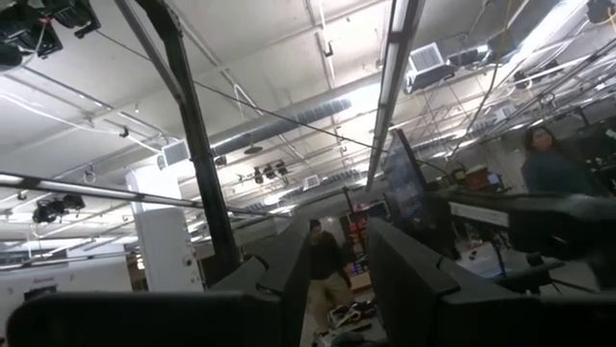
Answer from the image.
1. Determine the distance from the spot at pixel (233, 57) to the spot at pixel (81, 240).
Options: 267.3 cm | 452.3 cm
452.3 cm
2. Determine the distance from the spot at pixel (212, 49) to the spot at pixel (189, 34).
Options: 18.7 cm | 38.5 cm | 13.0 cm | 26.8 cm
26.8 cm
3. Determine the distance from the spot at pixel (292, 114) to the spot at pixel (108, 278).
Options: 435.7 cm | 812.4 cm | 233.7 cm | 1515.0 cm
435.7 cm
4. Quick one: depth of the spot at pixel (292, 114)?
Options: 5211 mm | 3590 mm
3590 mm
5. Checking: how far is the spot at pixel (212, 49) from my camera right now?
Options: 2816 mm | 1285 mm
2816 mm
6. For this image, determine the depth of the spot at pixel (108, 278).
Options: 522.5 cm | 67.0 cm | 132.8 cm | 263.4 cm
522.5 cm
